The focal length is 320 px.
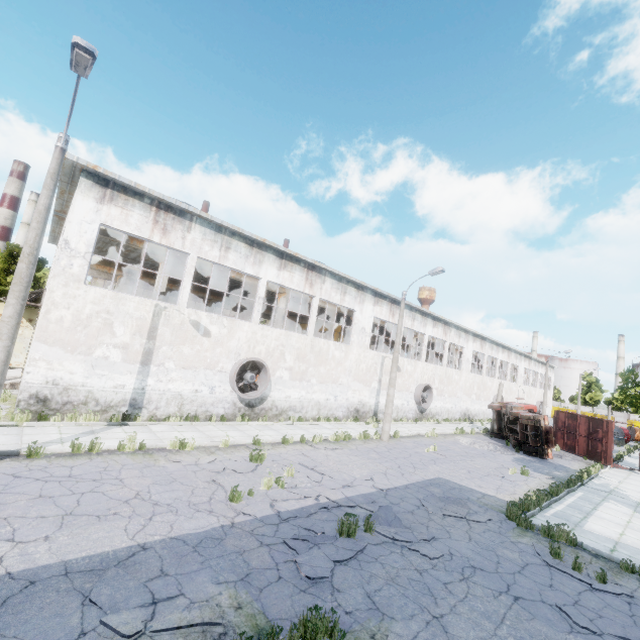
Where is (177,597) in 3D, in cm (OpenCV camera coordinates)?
(-220, 427, 498)

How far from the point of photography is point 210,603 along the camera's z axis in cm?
490

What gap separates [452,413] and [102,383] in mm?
31341

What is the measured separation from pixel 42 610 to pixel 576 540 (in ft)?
39.7

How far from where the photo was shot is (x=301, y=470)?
1136 cm

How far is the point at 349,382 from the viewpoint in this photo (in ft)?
76.4

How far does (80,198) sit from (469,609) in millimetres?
17310

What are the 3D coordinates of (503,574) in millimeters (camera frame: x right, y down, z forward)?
(3997, 5561, 7026)

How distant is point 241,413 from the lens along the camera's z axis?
57.9 ft

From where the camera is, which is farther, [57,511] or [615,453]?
[615,453]

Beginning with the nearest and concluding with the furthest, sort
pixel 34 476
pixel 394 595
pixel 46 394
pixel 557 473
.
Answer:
pixel 394 595 < pixel 34 476 < pixel 46 394 < pixel 557 473

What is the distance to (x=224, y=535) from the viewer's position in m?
6.80

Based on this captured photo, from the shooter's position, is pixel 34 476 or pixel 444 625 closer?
pixel 444 625

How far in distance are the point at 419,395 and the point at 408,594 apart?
2366cm

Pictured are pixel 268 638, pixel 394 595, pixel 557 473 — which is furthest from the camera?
pixel 557 473

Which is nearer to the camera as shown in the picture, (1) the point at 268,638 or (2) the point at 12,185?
(1) the point at 268,638

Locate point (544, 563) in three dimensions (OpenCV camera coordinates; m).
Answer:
(5.44, 5.90, 7.79)

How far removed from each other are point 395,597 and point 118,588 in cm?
457

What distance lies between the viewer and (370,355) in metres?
24.8

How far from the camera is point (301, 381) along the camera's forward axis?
66.8ft

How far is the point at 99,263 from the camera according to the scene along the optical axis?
93.6 ft

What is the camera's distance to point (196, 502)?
801 centimetres

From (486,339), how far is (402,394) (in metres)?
17.8
